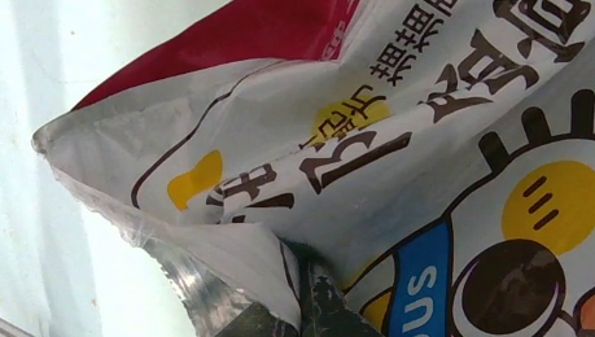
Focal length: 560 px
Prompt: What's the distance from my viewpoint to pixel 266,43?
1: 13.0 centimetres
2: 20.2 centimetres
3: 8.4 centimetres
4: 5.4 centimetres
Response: 2

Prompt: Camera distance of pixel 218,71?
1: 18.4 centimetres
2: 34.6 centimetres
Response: 1

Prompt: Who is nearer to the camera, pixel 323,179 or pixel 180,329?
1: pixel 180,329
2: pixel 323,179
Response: 2

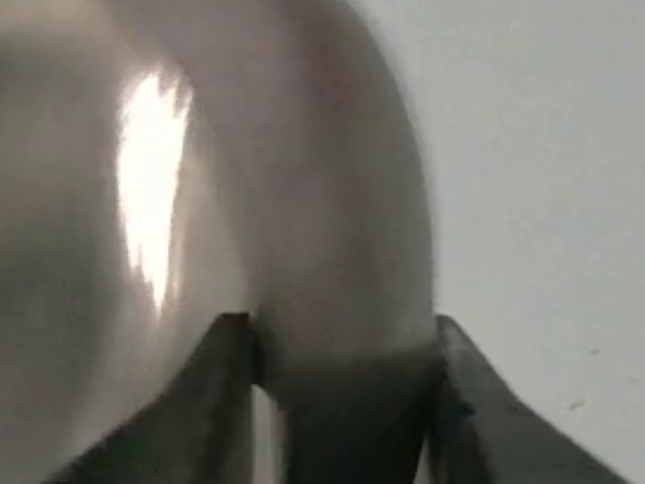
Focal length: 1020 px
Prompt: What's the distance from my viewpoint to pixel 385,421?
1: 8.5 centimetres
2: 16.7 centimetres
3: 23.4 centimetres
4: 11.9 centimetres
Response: 4

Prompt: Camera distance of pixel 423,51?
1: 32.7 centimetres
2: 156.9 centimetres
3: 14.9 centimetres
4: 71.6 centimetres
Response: 1

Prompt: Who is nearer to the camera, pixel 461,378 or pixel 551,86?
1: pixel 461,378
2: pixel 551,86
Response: 1

